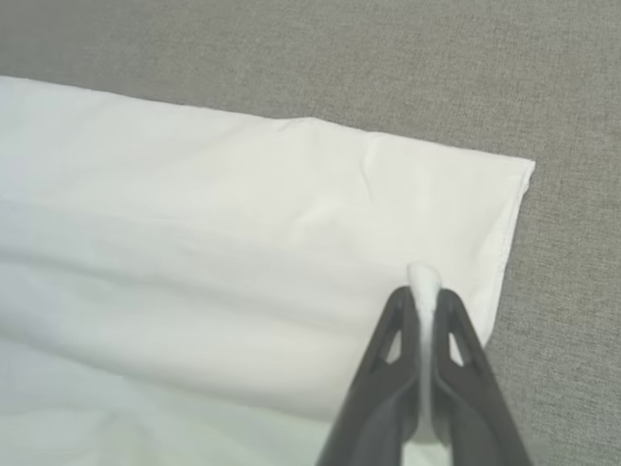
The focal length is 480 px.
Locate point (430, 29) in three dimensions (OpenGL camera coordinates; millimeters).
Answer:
(67, 115, -270)

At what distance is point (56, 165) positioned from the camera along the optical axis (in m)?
0.263

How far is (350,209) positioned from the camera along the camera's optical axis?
0.206m

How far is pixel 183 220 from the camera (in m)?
0.223

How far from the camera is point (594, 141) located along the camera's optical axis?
205 mm

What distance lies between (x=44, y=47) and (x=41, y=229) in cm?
17.3

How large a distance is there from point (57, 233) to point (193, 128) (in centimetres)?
7.7

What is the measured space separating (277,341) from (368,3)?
8.52 inches

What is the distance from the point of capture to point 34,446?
197mm

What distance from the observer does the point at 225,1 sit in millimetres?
333

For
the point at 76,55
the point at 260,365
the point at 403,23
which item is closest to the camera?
the point at 260,365

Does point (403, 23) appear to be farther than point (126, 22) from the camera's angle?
No

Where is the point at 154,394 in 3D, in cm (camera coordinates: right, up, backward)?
(-5.9, -6.3, -19.6)

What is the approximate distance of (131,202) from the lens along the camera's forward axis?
0.238 m

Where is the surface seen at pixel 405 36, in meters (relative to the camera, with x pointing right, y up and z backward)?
(0.054, 0.110, -0.272)

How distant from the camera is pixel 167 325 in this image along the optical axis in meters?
0.204

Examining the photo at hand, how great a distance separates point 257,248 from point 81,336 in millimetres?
79

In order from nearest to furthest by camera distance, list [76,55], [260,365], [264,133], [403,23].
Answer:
[260,365], [264,133], [403,23], [76,55]

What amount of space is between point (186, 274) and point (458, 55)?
0.177 metres

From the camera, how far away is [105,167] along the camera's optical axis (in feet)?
0.834

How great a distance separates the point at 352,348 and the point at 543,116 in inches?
5.70

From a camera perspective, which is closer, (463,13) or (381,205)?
(381,205)

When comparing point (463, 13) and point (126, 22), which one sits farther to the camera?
point (126, 22)
